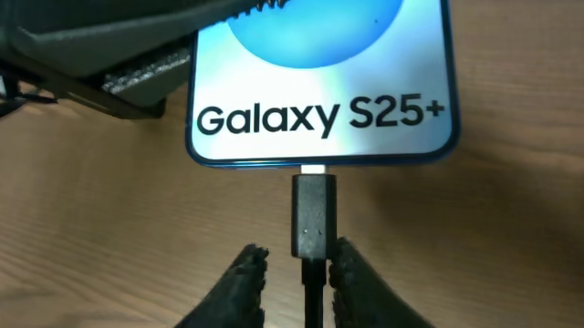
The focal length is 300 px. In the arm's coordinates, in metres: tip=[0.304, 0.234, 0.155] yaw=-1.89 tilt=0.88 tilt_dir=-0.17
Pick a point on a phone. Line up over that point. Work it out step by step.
Phone: at (323, 86)
Where the gripper would land: (324, 288)
Error right in the picture ≈ 0.016 m
Error up in the picture ≈ 0.043 m
Picture right, in the arm's axes = (cos(yaw), sin(yaw)) = (cos(-1.89), sin(-1.89)) = (-0.314, -0.949)
Picture up, in the arm's axes = (-sin(yaw), cos(yaw)) = (0.949, -0.314)
Move = error right · picture right + error up · picture up = 0.016 · (-0.314, -0.949) + 0.043 · (0.949, -0.314) = (0.036, -0.029) m
Target = tip + move = (0.304, 0.234) + (0.036, -0.029) = (0.340, 0.205) m
Length of the move = √(0.036² + (-0.029)²) = 0.046 m
Lined up before the move (within 0.02 m)? 0.046 ≥ 0.02, so no
